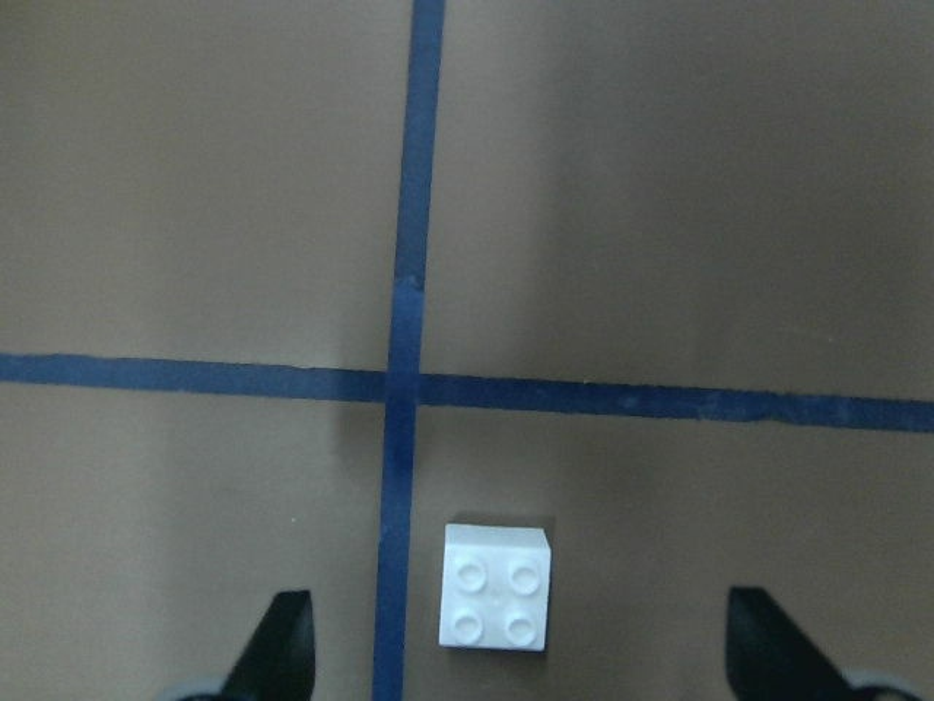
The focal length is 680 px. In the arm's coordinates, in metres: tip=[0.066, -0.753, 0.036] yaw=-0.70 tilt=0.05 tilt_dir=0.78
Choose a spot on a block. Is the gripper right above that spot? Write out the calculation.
Block: at (498, 568)
Where the gripper would land: (516, 559)
Error right in the picture ≈ -0.005 m
Error up in the picture ≈ -0.002 m
Picture right, in the arm's axes = (cos(yaw), sin(yaw)) = (cos(-0.70), sin(-0.70)) = (0.765, -0.644)
Picture up, in the arm's axes = (-sin(yaw), cos(yaw)) = (0.644, 0.765)
Move = error right · picture right + error up · picture up = -0.005 · (0.765, -0.644) + (-0.002) · (0.644, 0.765) = (-0.005, 0.002) m
New position = tip + move = (0.066, -0.753) + (-0.005, 0.002) = (0.061, -0.751) m
Distance to move = √((-0.005)² + 0.002²) = 0.005 m
Lined up (within 0.02 m)? 0.005 < 0.02, so yes
